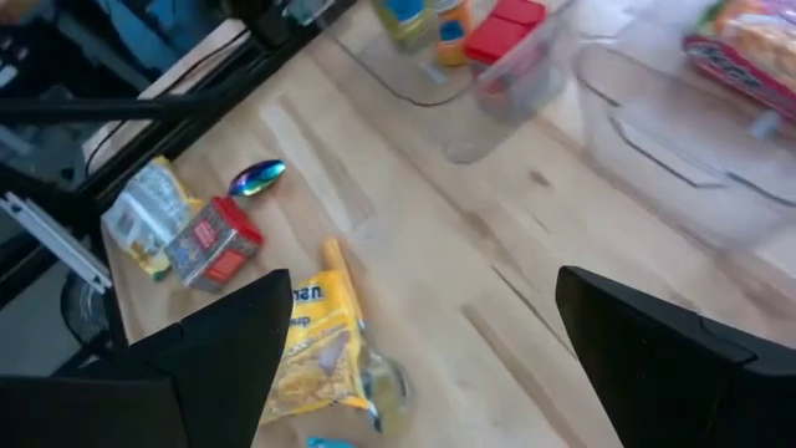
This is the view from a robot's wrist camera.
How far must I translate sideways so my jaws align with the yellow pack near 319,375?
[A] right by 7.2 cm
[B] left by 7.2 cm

B

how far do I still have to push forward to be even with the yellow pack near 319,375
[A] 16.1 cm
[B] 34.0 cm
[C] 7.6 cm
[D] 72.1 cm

A

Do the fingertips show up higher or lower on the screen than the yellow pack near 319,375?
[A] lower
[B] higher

B

